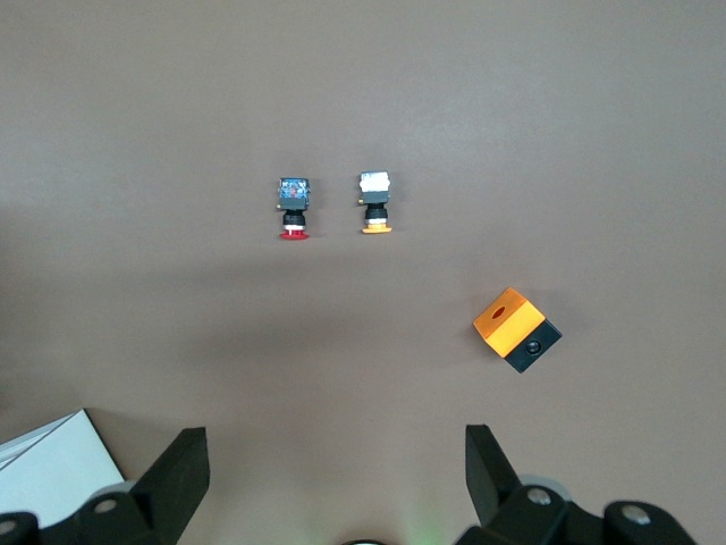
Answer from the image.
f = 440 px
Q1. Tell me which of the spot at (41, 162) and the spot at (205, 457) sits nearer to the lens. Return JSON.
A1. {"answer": "spot at (205, 457)"}

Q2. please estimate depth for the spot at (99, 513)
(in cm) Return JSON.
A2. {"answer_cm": 10.0}

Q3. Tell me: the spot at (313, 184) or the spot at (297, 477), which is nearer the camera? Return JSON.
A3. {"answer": "spot at (313, 184)"}

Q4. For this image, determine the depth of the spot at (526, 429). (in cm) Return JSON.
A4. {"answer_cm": 64.5}

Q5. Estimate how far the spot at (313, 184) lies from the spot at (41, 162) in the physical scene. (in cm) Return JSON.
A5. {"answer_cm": 36.6}

